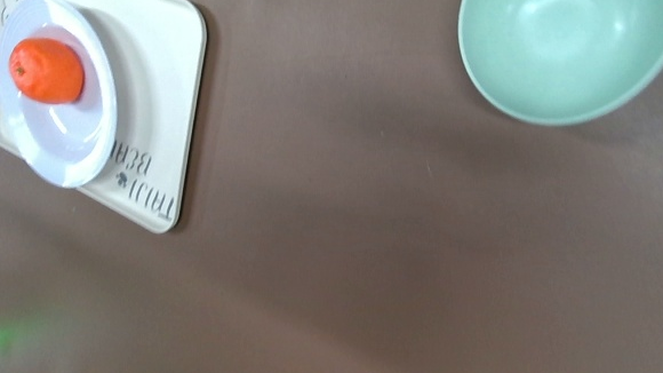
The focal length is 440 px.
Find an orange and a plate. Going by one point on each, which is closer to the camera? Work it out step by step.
Orange: pixel (47, 70), depth ≈ 50.6 cm
Plate: pixel (64, 140), depth ≈ 59.7 cm
Depths: 50.6 < 59.7
Answer: orange
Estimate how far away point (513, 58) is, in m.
0.33
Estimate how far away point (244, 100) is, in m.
0.46
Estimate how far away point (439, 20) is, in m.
0.36
